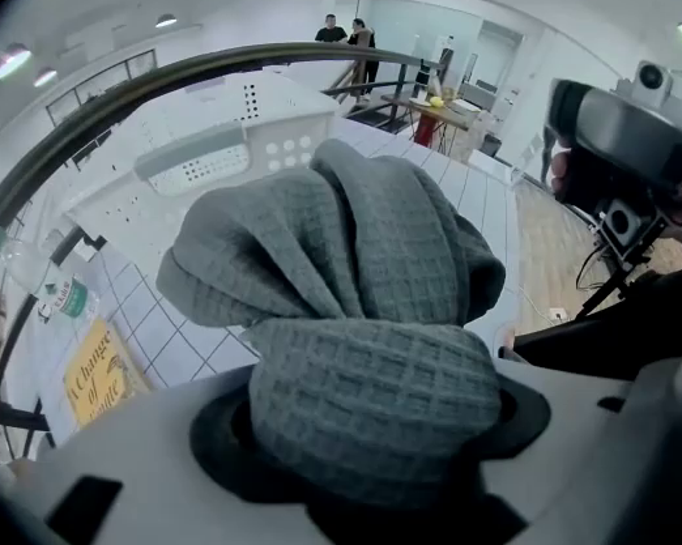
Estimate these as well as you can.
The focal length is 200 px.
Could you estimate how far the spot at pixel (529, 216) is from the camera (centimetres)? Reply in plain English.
About 159.8 cm from the camera.

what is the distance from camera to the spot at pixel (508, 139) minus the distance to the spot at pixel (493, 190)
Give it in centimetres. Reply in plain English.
That's about 142.4 cm.

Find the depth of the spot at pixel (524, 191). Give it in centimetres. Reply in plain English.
Approximately 185.7 cm.

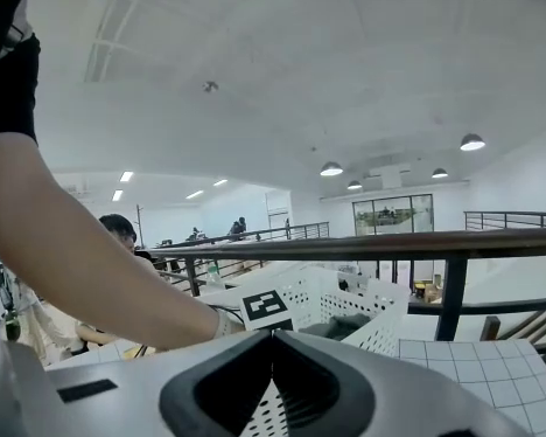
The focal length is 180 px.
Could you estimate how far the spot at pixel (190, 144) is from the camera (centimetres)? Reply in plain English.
About 293.2 cm from the camera.

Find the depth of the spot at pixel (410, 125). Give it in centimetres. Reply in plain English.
Approximately 380.0 cm.

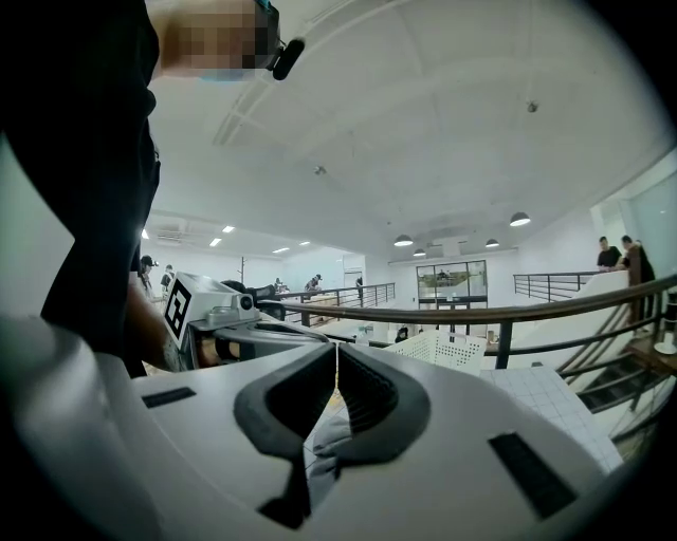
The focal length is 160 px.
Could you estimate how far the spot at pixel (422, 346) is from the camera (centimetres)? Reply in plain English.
About 61.9 cm from the camera.

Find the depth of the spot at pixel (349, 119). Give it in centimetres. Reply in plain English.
Approximately 180.6 cm.

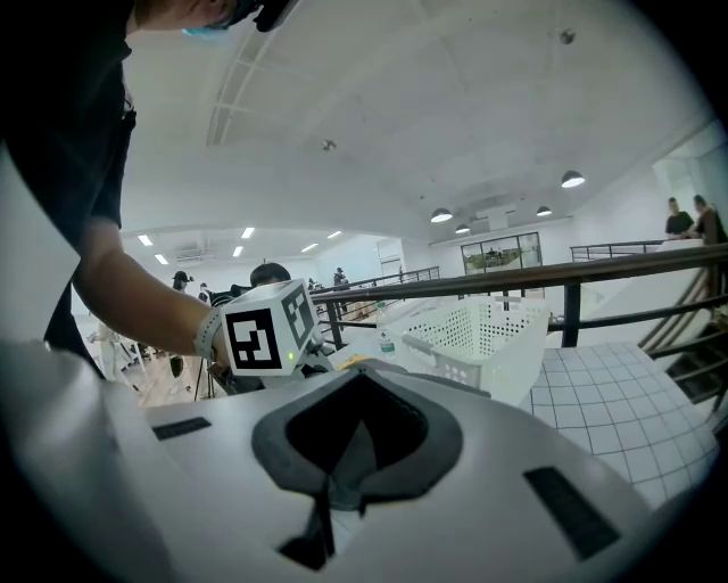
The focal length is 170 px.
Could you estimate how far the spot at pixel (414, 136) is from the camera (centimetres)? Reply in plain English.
About 252.8 cm from the camera.

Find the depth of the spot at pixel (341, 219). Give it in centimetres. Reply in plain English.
Approximately 355.5 cm.

